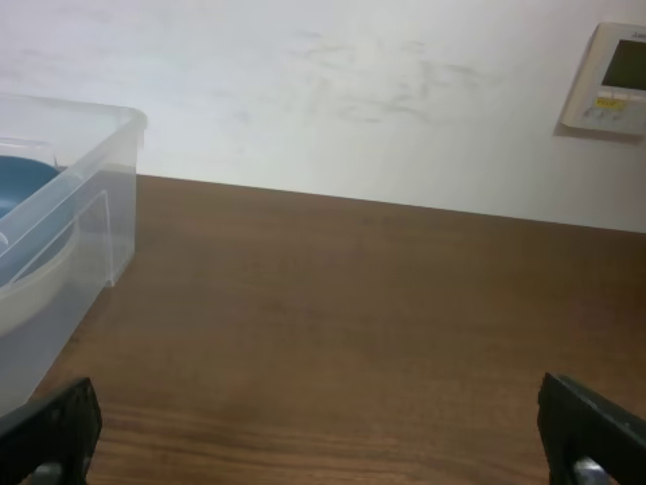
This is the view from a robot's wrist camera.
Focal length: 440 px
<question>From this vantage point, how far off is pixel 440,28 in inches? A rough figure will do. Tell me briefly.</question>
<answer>Estimated at 21 inches.</answer>
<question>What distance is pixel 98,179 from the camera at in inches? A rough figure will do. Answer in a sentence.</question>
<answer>It's roughly 12 inches from the lens.</answer>
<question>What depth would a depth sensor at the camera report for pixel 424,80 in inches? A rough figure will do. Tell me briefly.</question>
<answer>Roughly 22 inches from the viewpoint.</answer>
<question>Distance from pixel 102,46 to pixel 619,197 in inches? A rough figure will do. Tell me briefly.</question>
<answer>Roughly 29 inches in a straight line.</answer>
